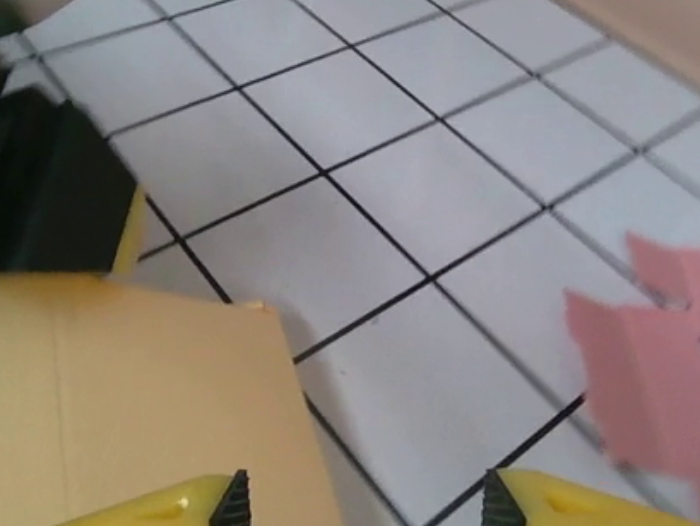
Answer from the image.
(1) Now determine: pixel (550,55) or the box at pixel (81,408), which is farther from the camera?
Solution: pixel (550,55)
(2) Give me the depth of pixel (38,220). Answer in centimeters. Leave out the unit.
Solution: 20.2
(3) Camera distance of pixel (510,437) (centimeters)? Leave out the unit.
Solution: 32.0
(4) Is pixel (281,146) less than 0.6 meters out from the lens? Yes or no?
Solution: Yes
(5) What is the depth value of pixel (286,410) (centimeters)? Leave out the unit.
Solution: 27.2
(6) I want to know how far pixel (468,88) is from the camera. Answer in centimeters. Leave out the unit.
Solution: 49.3
